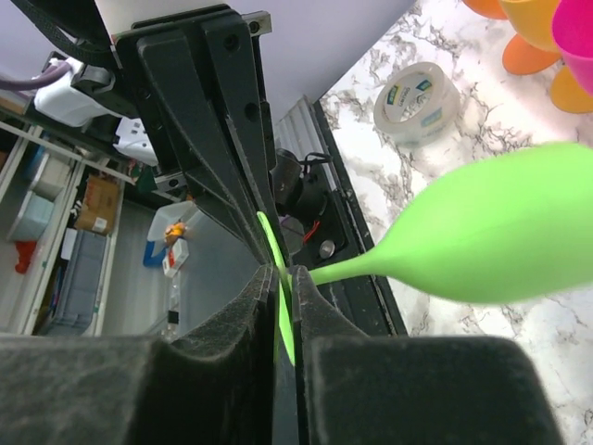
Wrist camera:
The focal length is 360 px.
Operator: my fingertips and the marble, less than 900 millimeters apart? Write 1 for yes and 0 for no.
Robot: 1
